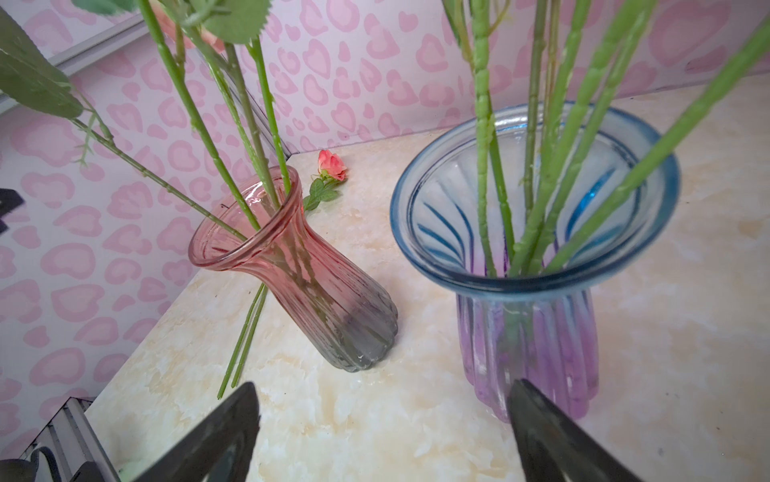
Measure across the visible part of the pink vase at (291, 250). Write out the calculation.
True span: about 21.9 cm
Opposite edges: (222, 200), (397, 327)
Apparent span = sqrt((397 - 222)^2 + (327 - 200)^2) = 216 px
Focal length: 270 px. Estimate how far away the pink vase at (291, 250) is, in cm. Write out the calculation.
Depth = focal length * true span / apparent span = 270 * 21.9 / 216 = 27.4 cm
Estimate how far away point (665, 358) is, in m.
0.221
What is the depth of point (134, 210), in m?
0.608
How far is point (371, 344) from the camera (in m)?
0.295
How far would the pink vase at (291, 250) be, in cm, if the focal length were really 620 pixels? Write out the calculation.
Depth = focal length * true span / apparent span = 620 * 21.9 / 216 = 62.9 cm
